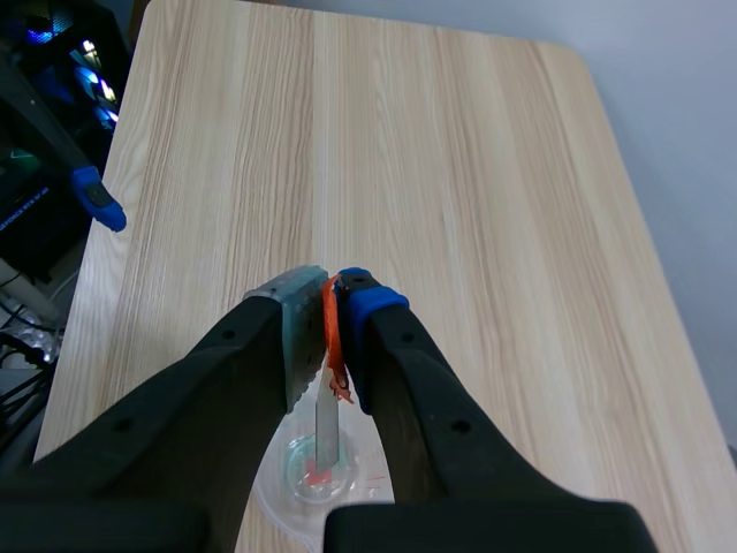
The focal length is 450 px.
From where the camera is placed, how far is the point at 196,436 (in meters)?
0.070

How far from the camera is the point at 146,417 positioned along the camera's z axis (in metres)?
0.064

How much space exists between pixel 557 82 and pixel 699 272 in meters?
0.460

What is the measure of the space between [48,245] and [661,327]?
1271 mm

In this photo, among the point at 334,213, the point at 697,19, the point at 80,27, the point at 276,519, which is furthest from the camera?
the point at 80,27

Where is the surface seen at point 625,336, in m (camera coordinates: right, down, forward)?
(0.262, 0.066, 0.468)

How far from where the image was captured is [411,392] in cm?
7.3

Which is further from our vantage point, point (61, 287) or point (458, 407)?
point (61, 287)

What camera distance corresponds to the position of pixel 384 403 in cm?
9.3

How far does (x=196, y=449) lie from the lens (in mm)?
71

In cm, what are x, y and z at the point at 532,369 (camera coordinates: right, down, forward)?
(15.2, 9.2, 43.5)

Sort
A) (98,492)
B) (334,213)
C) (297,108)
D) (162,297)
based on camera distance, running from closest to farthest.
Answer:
1. (98,492)
2. (162,297)
3. (334,213)
4. (297,108)

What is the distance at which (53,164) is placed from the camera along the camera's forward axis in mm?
207

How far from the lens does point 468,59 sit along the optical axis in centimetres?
62.6

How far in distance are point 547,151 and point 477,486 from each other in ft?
1.924

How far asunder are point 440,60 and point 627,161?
0.374 metres

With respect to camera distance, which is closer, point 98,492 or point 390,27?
point 98,492

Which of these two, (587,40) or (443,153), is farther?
(587,40)

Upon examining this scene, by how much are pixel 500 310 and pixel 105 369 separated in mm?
364

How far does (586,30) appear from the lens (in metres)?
0.651

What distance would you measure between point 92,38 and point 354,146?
0.789 metres

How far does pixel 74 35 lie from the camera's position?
856 mm

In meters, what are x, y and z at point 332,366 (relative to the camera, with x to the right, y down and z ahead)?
(-0.011, 0.024, 0.115)
